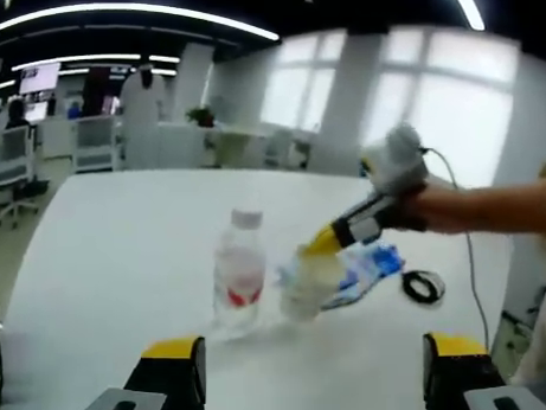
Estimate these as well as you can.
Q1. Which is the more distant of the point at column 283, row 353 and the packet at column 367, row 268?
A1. The packet at column 367, row 268

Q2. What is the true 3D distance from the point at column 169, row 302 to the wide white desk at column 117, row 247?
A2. 200mm

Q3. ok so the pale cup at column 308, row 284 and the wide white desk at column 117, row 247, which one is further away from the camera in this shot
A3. The wide white desk

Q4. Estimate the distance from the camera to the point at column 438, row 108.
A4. 2090mm

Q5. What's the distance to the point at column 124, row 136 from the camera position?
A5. 2207mm

